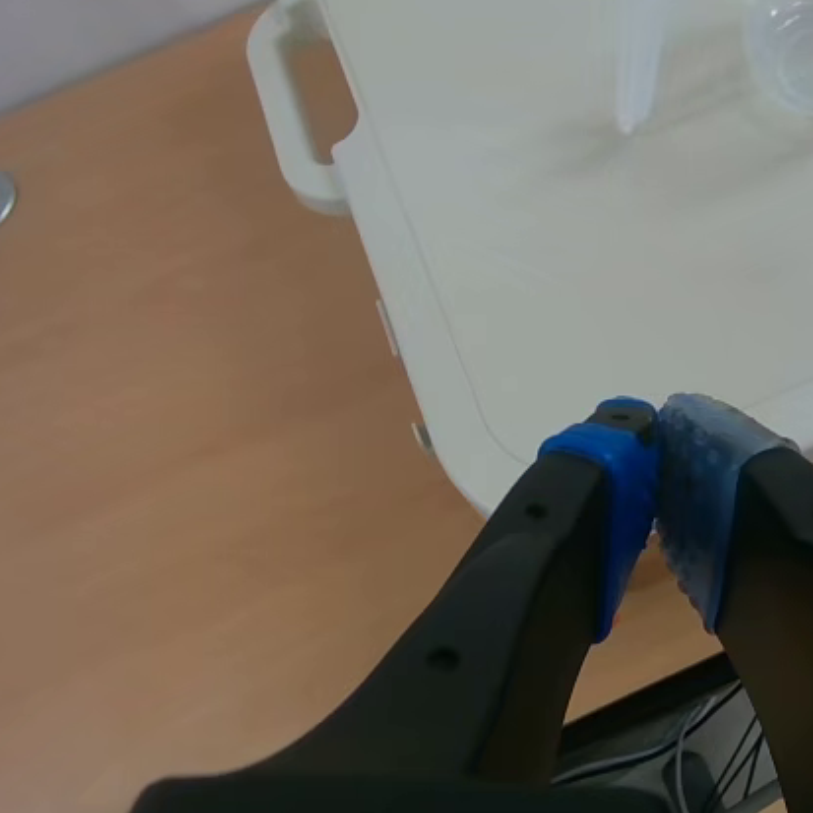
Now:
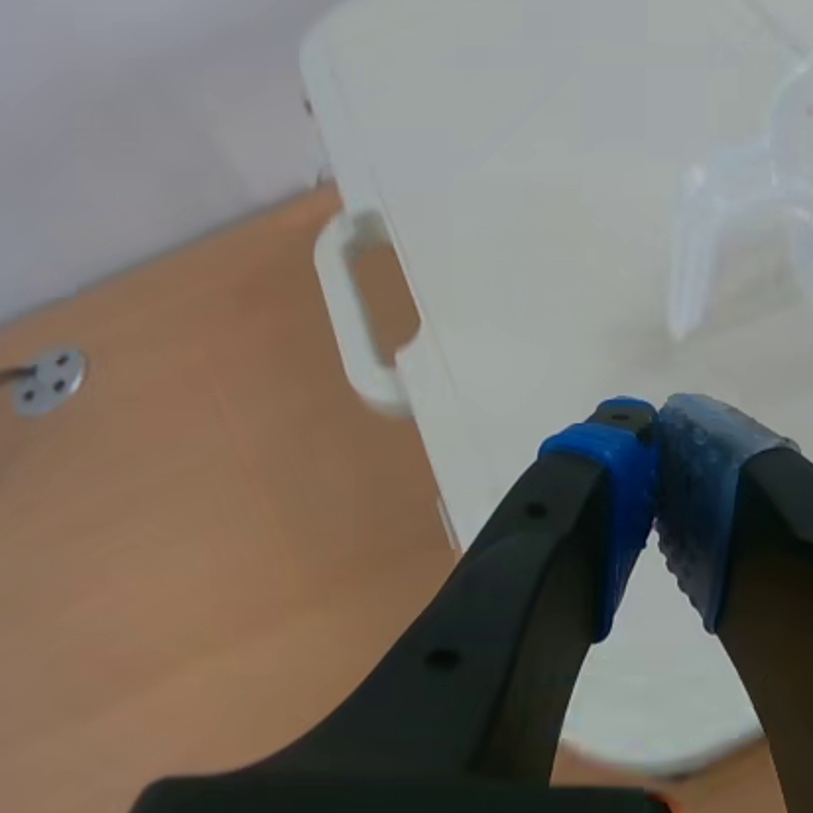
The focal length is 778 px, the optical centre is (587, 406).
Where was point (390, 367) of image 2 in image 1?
[328, 163]
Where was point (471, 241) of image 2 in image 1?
[413, 31]
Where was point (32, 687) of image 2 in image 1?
out of view
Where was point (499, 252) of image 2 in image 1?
[442, 44]
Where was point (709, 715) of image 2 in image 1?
hidden
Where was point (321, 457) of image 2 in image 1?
[269, 287]
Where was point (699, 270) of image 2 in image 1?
[648, 50]
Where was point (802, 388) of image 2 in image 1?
[749, 184]
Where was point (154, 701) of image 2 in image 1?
[107, 522]
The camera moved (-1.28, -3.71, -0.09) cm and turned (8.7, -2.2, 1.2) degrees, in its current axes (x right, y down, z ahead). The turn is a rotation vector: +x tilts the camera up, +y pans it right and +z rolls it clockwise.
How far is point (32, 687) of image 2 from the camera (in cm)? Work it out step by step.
In image 1: out of view, so can't triangulate
Depth by eye ~ 56.6 cm
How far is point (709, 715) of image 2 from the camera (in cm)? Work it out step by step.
In image 1: hidden, so can't triangulate
Depth by eye ~ 27.2 cm
